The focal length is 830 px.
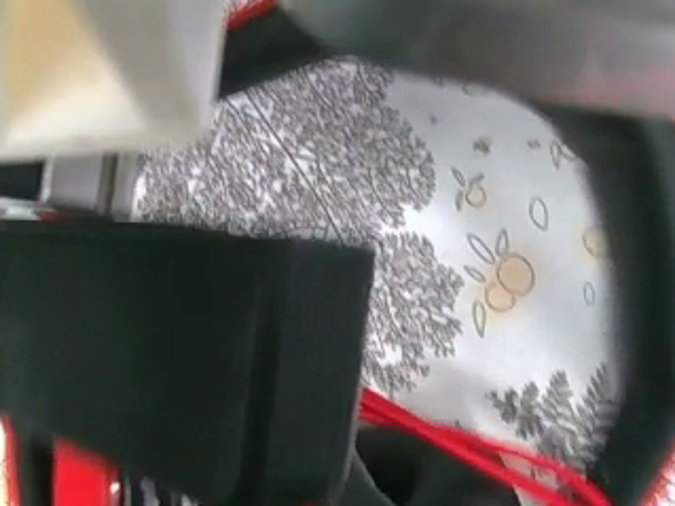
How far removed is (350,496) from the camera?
0.094m

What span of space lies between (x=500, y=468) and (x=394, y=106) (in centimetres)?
10.5

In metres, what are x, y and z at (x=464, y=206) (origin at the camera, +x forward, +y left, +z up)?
(0.235, -0.035, 0.013)

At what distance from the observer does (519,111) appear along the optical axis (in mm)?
231

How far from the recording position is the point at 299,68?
23.8 centimetres

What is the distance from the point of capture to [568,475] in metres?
0.224

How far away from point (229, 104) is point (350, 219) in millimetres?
49

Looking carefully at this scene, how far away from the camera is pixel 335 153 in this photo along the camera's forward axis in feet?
0.791

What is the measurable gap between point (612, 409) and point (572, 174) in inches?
2.59

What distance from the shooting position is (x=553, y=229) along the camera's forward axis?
9.08 inches

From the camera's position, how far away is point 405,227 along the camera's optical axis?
238mm

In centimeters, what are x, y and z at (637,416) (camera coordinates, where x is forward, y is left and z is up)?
(22.2, -8.1, -4.4)

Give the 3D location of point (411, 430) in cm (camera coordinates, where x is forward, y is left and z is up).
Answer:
(22.8, -2.0, -4.9)

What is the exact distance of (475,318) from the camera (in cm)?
23.6

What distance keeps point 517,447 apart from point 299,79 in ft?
0.399

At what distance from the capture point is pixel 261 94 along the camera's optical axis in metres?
0.244
